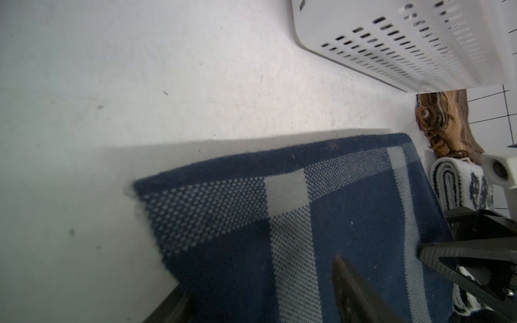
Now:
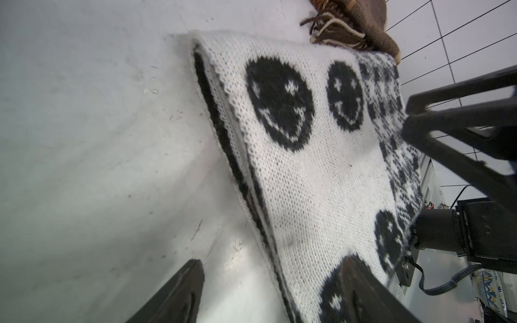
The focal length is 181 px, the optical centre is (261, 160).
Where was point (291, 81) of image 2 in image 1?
moved
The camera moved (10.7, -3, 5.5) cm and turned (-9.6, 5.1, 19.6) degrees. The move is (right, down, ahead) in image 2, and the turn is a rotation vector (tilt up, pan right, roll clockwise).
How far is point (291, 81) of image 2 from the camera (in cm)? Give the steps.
In image 1: it moved, so can't triangulate
Estimated depth ≈ 13.3 cm
